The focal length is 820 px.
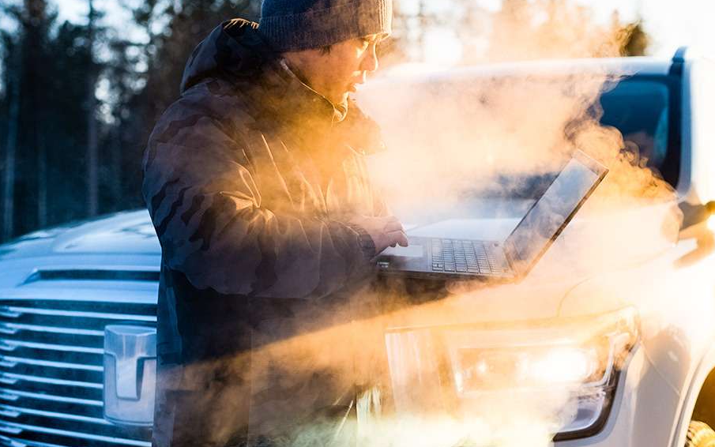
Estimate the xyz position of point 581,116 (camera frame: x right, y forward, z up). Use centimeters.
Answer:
(81, 290, 39)

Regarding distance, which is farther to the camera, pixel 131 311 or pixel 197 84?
pixel 131 311

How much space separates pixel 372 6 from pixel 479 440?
0.95 m

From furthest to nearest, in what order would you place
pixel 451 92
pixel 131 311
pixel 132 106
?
pixel 132 106
pixel 451 92
pixel 131 311

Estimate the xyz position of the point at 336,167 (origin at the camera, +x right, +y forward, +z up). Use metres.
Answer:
(-0.04, 1.72, 0.12)

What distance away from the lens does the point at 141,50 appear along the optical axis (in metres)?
45.6

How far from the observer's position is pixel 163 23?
1720 inches

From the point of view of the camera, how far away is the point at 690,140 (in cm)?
267

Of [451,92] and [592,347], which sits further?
[451,92]

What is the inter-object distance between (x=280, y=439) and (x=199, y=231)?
43cm

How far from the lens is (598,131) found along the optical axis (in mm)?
2806

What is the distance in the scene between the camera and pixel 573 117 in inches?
114

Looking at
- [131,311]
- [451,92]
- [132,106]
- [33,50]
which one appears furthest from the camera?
[132,106]

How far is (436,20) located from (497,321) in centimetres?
2411

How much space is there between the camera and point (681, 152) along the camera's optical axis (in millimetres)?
2644

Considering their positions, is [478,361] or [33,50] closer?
[478,361]

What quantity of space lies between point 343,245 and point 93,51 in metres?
35.0

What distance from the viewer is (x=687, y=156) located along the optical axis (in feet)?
8.58

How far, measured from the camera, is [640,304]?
185 cm

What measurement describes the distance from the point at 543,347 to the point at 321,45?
796 millimetres

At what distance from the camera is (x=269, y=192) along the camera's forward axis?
155cm

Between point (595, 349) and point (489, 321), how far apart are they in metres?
0.24

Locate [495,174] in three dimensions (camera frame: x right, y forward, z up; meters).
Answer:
(0.48, 2.78, 0.17)
